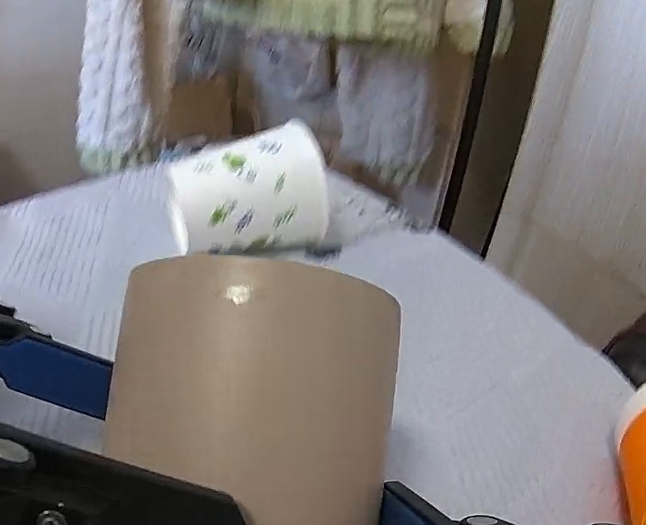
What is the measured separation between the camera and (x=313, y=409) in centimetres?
11.1

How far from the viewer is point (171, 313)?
0.115 m

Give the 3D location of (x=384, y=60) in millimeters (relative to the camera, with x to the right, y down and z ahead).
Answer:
(110, -340, 920)

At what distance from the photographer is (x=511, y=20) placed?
2.604 ft

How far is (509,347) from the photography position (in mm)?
301

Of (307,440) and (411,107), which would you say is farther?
(411,107)

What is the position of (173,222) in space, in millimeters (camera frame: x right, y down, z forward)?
(-92, -26, 349)

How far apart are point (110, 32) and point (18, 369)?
796mm

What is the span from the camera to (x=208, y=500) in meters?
0.087

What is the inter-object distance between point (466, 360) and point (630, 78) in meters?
0.620

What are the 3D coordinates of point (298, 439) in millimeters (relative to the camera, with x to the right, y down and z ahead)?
(-4, 34, 105)

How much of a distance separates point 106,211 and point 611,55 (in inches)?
27.39

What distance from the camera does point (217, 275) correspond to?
0.121m

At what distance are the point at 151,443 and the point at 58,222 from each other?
27.3 cm

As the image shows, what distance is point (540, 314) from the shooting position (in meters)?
0.333

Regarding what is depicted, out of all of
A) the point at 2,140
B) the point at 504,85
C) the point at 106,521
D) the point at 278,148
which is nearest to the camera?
the point at 106,521

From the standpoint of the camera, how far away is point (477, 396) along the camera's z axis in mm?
264

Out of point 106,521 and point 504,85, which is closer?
point 106,521

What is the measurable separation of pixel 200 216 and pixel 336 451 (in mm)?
208

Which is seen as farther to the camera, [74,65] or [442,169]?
[74,65]

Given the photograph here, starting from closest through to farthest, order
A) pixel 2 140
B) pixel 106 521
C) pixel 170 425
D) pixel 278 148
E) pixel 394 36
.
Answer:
pixel 106 521 → pixel 170 425 → pixel 278 148 → pixel 394 36 → pixel 2 140

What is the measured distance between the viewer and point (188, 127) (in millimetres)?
1340

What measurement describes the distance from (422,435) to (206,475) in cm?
15.9
